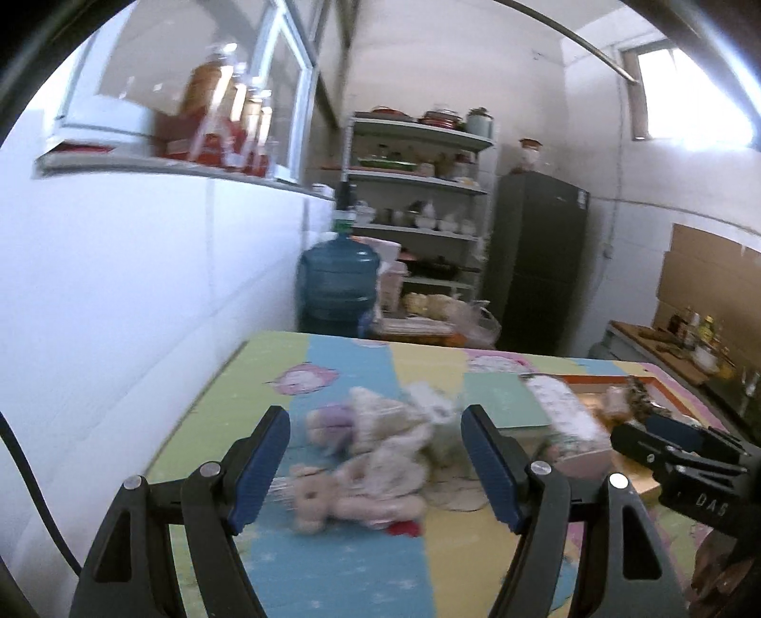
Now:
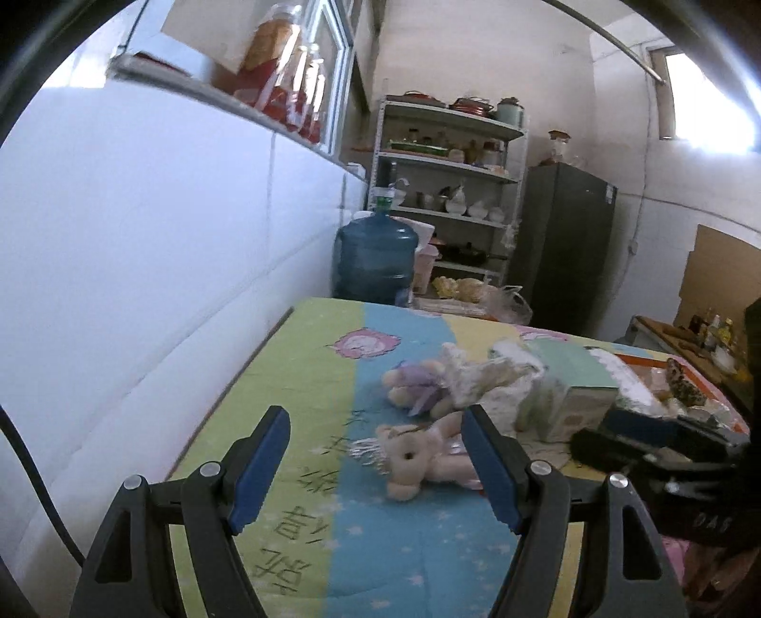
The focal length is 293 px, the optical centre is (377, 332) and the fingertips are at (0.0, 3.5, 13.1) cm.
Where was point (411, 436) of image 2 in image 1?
[313, 478]
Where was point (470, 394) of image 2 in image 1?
[369, 440]
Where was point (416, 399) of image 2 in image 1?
[331, 440]
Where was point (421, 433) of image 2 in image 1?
[324, 475]
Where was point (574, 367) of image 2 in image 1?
[500, 405]
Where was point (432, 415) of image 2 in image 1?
[347, 454]
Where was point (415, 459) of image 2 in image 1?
[316, 499]
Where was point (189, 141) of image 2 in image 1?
[117, 213]
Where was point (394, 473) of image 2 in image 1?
[299, 510]
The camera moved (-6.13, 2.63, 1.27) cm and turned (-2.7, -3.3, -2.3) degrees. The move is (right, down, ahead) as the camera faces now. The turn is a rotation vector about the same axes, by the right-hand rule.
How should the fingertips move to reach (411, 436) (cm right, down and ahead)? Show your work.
In image 1: (313, 478)
Lens distortion: too large to triangulate
Depth: about 18.2 cm
Right of the camera: about 2.2 cm
Down from the camera: about 6.8 cm
Offset = (right, down, depth) - fingertips = (2.2, 6.8, 18.2) - (0.0, 3.5, 13.1) = (2.2, 3.3, 5.1) cm
Would closing now pinch that exact spot? no
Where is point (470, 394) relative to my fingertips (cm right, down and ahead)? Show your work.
In image 1: (369, 440)
Lens distortion: small
With the camera's turn undone = (369, 440) rotated by (2.7, 3.3, 2.3) degrees = (382, 424)
Disparity in x = 382 - 470 = -88 px
Pixels from centre = 382 - 377 = 5 px
Depth = (focal length * move right - pixels from centre * move ahead) / disparity = (293 * (-6.13) - 5 * 1.27) / (-88) = (-1796.09 - 6.35) / (-88) = -1802.44 / (-88) = 20.5 cm
Right of the camera: about 6.9 cm
Down from the camera: about 4.6 cm
Offset = (right, down, depth) - fingertips = (6.9, 4.6, 20.5) - (0.0, 3.5, 13.1) = (6.9, 1.1, 7.4) cm
Would closing now pinch that exact spot? no
